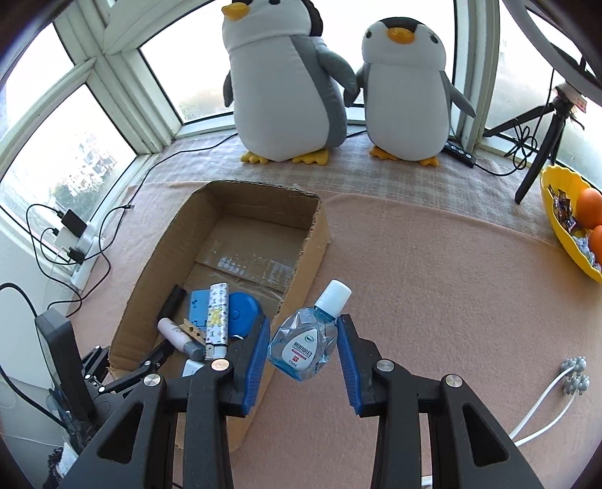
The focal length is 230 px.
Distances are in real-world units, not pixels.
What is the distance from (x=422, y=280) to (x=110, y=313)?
0.457 m

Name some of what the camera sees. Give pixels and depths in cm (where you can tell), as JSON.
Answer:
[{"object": "box", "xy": [312, 241], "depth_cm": 19.4}, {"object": "yellow bowl", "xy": [557, 233]}, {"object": "tripod", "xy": [538, 158]}, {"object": "small blue eye-drop bottle", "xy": [301, 350], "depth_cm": 10.5}, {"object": "white cable", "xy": [528, 416]}]

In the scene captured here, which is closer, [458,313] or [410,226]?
[458,313]

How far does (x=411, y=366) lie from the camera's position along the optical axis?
180 mm

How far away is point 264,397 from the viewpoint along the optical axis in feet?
0.636

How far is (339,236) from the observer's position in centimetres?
25.7

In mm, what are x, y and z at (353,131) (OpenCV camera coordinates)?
(88, -223, 348)

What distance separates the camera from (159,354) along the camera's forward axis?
0.661ft

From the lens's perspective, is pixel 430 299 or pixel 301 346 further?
pixel 430 299

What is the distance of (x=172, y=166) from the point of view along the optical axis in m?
0.438

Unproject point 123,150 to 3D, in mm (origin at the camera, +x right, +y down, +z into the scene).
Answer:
(-488, -305, 442)

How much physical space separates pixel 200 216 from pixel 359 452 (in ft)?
1.044

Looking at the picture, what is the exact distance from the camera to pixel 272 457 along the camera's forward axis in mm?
163

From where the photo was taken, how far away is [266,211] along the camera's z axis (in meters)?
0.270

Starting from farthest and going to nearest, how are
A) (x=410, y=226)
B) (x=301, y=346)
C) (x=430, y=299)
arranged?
(x=410, y=226)
(x=430, y=299)
(x=301, y=346)

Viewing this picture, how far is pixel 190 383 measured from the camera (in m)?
0.065

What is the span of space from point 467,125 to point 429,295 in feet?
0.937

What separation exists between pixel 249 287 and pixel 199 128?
1.524 ft
